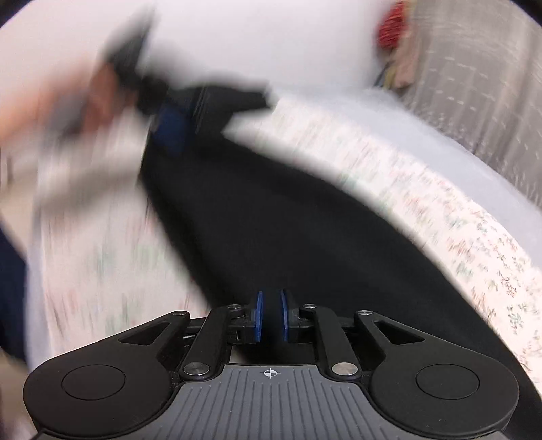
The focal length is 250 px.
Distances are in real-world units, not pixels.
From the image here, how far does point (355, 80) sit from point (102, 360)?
2510 millimetres

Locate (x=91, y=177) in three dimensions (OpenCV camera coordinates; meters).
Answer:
(-0.272, -0.087, 0.299)

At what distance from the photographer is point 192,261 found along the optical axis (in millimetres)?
230

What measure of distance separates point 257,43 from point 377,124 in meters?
1.103

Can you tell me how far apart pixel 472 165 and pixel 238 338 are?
1.091 m

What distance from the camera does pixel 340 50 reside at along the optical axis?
1.611 metres

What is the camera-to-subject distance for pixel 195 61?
1.141m

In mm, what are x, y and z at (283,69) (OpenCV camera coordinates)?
(80, -1170, 1507)

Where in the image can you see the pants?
(271,220)

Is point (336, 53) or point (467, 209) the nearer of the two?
point (467, 209)

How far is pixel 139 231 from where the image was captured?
0.246m

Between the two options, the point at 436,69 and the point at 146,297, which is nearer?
the point at 146,297

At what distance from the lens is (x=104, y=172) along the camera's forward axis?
310mm

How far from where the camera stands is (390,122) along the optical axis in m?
0.793

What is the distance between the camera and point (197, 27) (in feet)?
3.249

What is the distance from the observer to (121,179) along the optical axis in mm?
304

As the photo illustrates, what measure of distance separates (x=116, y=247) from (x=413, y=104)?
254.4cm

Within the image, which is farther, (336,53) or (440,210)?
(336,53)
